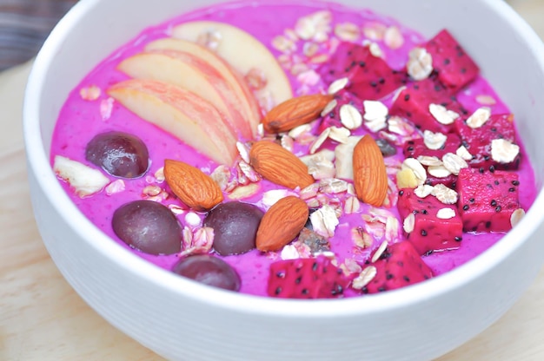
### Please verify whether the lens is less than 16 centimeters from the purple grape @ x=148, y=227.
No

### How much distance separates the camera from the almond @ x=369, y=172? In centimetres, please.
Approx. 38.1 centimeters

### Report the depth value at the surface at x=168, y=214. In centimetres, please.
Approx. 36.7 centimeters

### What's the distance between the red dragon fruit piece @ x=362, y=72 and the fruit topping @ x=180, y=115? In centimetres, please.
Approx. 6.6 centimeters

